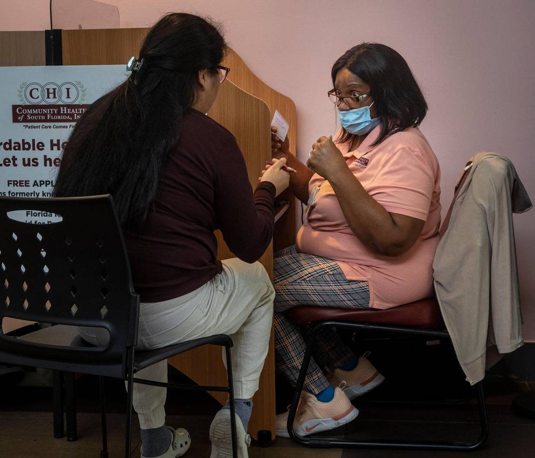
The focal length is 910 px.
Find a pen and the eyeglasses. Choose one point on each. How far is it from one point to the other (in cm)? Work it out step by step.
Pen: pixel (283, 167), depth ≈ 266.3 cm
Eyeglasses: pixel (346, 100), depth ≈ 279.6 cm
Offset in the image plane ≈ 29.2 cm
Depth offset = 279.6 - 266.3 = 13.3 cm
Total distance = √(offset in the image plane² + depth offset²) = √(29.2² + 13.3²) = 32.1 cm
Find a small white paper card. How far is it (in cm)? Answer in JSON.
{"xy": [280, 125], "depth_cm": 291.8}
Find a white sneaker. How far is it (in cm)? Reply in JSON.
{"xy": [317, 415], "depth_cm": 278.4}
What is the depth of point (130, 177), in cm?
221.1
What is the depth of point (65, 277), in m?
2.142
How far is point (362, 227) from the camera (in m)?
2.617
